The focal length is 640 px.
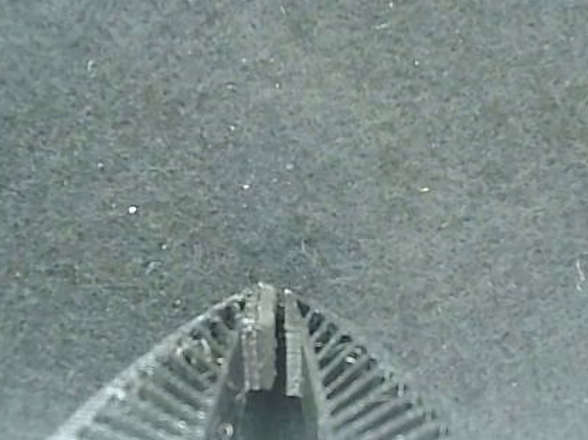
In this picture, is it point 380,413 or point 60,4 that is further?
point 60,4

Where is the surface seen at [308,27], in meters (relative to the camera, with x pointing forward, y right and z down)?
(0.122, 0.003, -0.037)

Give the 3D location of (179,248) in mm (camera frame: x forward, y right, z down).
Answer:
(126, -22, 6)

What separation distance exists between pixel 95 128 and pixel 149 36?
21mm

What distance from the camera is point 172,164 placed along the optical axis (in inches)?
4.87

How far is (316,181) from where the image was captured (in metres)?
0.12

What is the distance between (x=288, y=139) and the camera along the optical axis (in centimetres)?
12.2

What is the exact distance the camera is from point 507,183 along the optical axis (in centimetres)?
12.1

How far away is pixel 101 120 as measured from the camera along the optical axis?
126 millimetres

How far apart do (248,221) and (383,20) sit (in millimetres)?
46

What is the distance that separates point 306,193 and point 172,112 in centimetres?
3.0

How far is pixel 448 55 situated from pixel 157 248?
2.65 inches

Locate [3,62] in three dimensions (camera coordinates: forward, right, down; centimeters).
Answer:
(12.5, -5.6, -3.0)

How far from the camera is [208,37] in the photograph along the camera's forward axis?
0.12 metres

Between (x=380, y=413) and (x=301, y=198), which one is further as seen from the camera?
(x=301, y=198)

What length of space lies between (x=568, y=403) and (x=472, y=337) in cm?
2.3

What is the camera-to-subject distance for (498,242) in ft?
0.40

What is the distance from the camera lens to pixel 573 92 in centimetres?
12.0

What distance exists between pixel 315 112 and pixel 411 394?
55 mm

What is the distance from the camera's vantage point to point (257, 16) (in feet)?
0.40

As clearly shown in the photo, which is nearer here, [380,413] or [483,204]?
[380,413]
